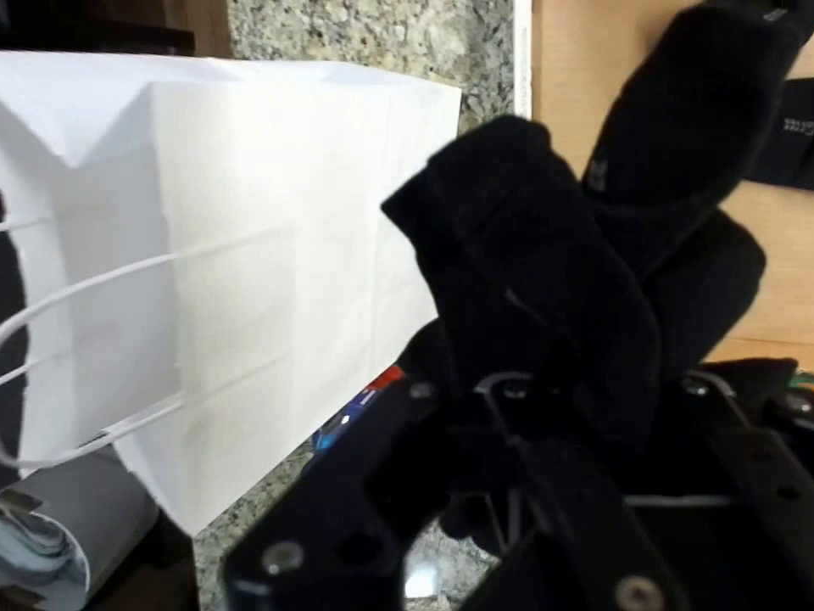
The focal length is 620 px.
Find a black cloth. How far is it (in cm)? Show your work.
Position in the image: (808, 159)
Edge pixels: (803, 189), (805, 79)
Apparent span = sqrt((805 - 803)^2 + (189 - 79)^2) = 110 px
True span: about 8.4 cm
Distance = focal length * true span / apparent span = 620 * 8.4 / 110 = 47.3 cm
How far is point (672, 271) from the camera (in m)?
0.133
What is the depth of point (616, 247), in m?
0.131
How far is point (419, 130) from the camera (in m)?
0.486
